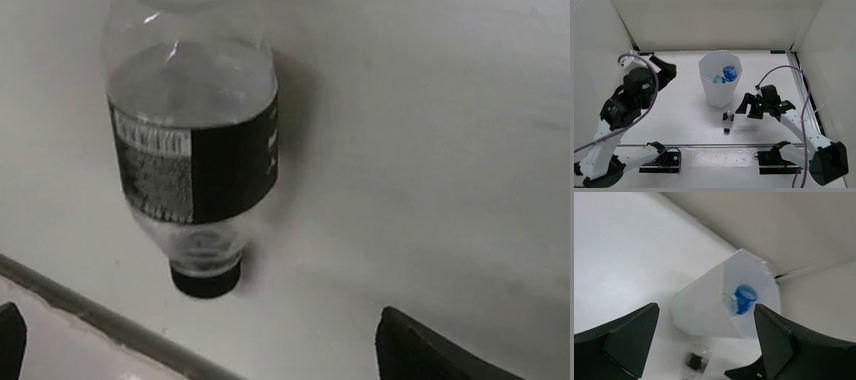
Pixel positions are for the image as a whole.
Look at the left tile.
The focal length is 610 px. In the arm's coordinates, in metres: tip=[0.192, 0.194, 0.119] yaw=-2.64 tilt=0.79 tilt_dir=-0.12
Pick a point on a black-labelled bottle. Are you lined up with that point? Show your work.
Black-labelled bottle: at (191, 124)
Going straight down, the gripper lands at: (393, 196)
Error right in the picture ≈ -0.045 m
Error up in the picture ≈ 0.030 m
Picture right, in the arm's axes = (cos(yaw), sin(yaw)) = (cos(-2.64), sin(-2.64)) = (-0.877, -0.481)
Picture up, in the arm's axes = (-sin(yaw), cos(yaw)) = (0.481, -0.877)
Move = error right × picture right + error up × picture up = -0.045 × (-0.877, -0.481) + 0.030 × (0.481, -0.877) = (0.054, -0.005) m
Goal = tip + move = (0.192, 0.194) + (0.054, -0.005) = (0.246, 0.189) m
Distance to move = √(0.054² + (-0.005)²) = 0.054 m
Lined up (within 0.02 m)? 0.054 ≥ 0.02, so no
